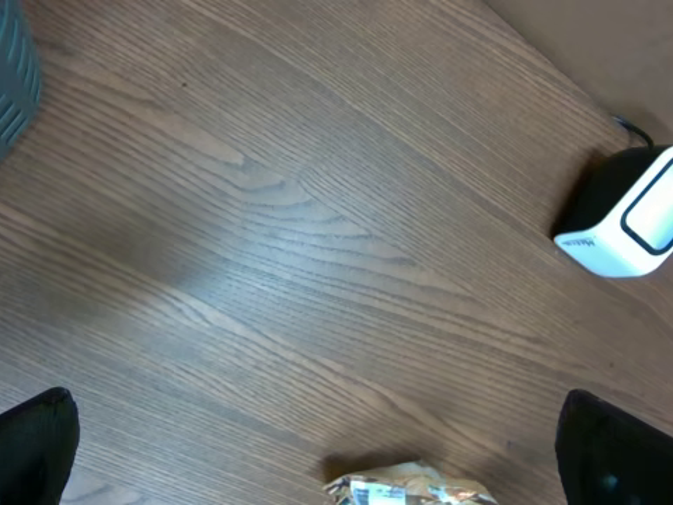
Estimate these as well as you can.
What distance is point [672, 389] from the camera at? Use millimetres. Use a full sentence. The distance from the camera to point [672, 389] is 585 mm.
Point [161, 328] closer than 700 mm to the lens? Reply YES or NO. YES
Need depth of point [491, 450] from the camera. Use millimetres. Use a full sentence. The scene depth at point [491, 450] is 488 mm.
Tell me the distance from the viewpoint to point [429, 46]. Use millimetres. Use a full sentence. The photo places point [429, 46] at a depth of 433 mm.
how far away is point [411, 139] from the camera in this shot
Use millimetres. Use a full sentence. The camera is separated from point [411, 139] by 431 mm.
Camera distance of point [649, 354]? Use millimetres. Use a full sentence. In this image, the depth of point [649, 354] is roughly 567 mm.
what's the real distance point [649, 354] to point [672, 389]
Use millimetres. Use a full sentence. The real-world distance between point [649, 354] and point [672, 389] is approximately 64 mm.
